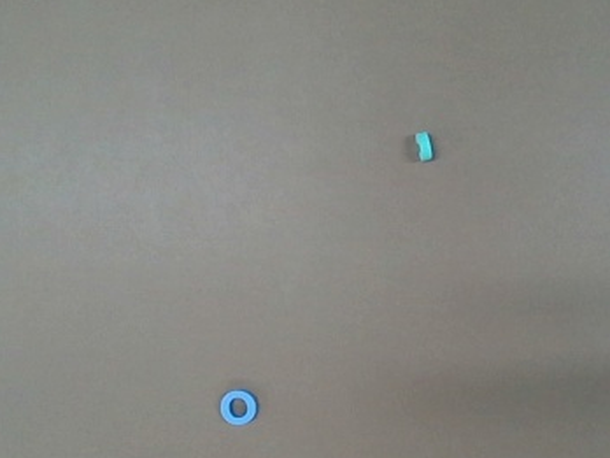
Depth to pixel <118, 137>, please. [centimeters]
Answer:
62.8 centimeters
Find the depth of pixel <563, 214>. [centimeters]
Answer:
59.5 centimeters
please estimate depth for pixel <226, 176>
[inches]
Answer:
24.4 inches
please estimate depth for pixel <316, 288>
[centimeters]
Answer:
61.4 centimeters
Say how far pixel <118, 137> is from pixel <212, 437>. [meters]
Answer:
0.287 meters
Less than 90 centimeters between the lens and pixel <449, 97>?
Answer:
yep
